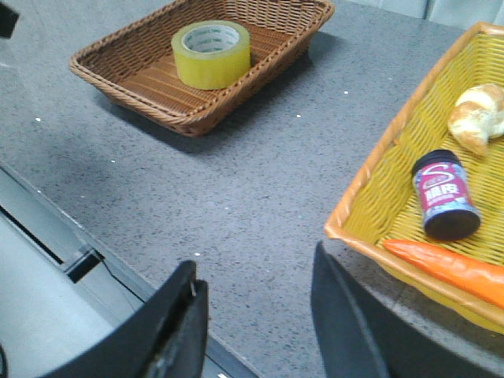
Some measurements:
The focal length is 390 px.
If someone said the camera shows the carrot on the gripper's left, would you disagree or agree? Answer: disagree
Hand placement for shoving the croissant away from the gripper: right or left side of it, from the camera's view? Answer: left
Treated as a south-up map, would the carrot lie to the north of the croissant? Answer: yes
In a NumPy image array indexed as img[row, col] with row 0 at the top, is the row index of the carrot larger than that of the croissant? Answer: yes
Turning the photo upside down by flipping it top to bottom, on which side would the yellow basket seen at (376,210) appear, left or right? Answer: right
